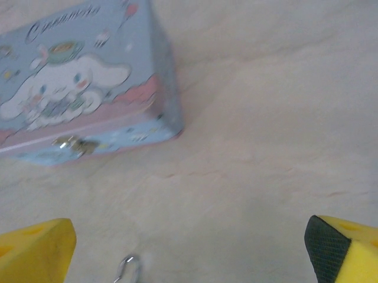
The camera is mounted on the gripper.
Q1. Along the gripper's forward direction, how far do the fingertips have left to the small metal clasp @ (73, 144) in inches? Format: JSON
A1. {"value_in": 4.3}

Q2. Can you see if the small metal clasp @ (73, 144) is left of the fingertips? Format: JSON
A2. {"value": true}

